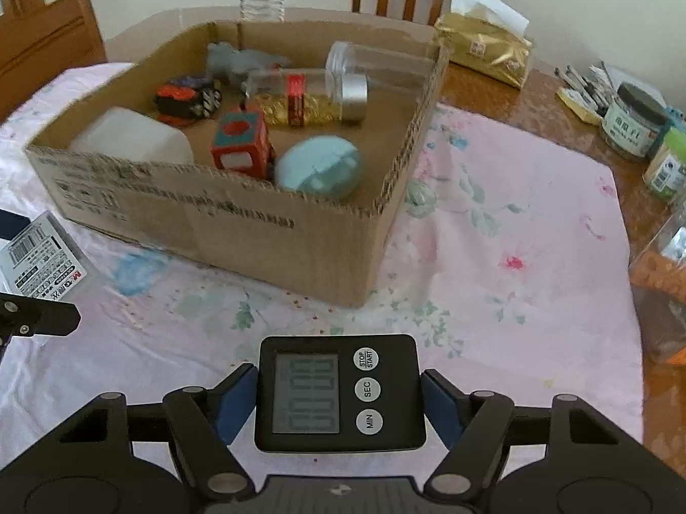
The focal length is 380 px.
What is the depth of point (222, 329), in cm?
20.3
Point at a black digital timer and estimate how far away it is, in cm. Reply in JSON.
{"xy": [340, 392], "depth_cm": 13.0}
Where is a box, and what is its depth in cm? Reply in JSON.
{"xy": [250, 227], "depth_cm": 17.4}
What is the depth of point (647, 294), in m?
0.21
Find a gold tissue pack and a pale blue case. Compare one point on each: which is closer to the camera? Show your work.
Gold tissue pack: pixel (487, 47), depth ≈ 37.6 cm
Pale blue case: pixel (319, 166), depth ≈ 22.0 cm
Compare the depths: 22.0 < 37.6
Closer: pale blue case
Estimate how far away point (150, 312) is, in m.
0.21
